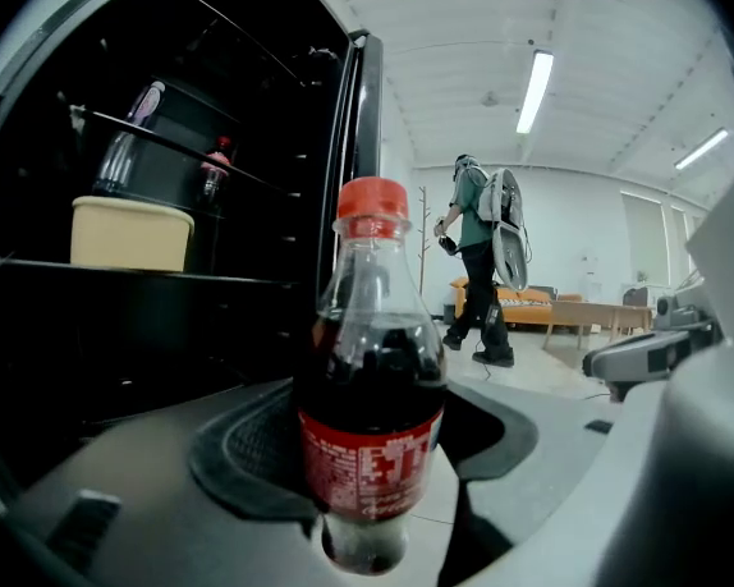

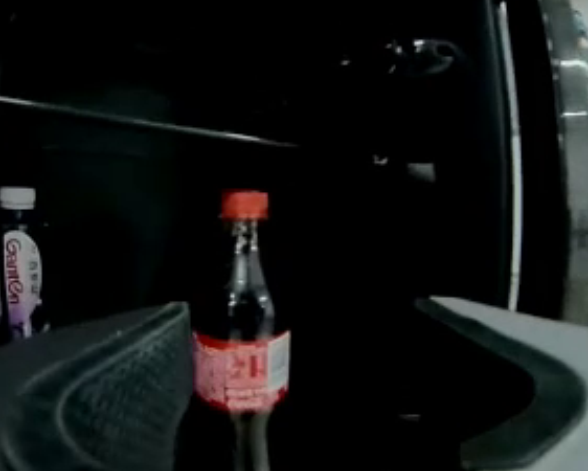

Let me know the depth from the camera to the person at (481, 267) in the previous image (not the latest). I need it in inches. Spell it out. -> forty-seven inches
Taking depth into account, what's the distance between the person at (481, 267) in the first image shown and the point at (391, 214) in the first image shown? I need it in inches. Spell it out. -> fifty-three inches
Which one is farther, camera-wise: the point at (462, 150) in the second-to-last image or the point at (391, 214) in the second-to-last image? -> the point at (462, 150) in the second-to-last image
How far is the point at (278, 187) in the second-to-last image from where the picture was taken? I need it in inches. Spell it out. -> eleven inches
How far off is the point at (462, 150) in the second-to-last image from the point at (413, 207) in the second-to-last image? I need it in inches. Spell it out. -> fifty-four inches
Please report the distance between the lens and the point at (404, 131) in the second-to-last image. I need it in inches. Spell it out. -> ninety-three inches
